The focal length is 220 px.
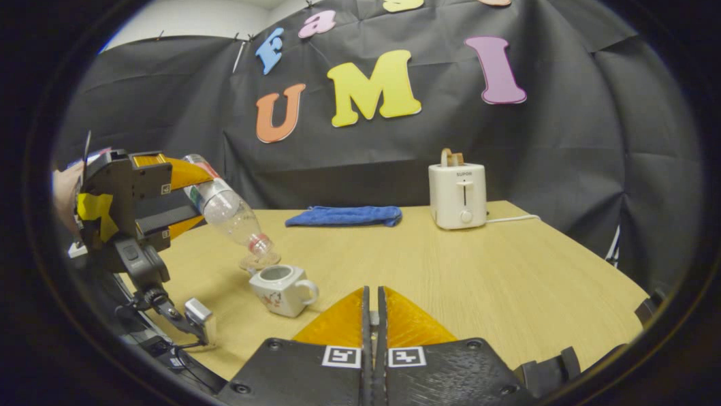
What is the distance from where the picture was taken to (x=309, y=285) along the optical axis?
0.23 m

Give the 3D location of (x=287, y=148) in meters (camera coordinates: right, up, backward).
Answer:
(-0.323, 0.268, -0.886)

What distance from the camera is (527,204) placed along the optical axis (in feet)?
1.78

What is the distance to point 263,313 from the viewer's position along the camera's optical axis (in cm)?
23.3

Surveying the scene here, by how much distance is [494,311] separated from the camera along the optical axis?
0.587ft

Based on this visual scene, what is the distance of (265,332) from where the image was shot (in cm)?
19.4

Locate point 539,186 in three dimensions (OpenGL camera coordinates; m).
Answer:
(0.557, 0.050, -0.504)

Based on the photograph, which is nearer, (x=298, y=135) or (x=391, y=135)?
(x=391, y=135)

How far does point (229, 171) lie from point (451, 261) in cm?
122.8

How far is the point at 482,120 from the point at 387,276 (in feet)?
1.86

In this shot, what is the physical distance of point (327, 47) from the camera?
73.5cm

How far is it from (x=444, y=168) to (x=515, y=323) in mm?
396

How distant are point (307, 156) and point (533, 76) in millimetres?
907

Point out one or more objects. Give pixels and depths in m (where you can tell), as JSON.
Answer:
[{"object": "white toaster", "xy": [458, 195], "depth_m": 0.437}, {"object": "folded blue cloth", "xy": [345, 216], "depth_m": 0.621}, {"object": "teapot", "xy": [282, 288], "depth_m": 0.213}, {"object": "bottle", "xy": [228, 214], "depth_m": 0.224}, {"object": "cable", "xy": [513, 219]}]

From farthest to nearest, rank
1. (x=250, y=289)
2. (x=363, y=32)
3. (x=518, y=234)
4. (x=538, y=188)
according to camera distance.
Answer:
(x=363, y=32) → (x=538, y=188) → (x=518, y=234) → (x=250, y=289)

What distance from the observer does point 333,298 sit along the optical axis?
26.8cm

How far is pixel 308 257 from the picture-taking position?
0.41 meters

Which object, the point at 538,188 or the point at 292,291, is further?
the point at 538,188
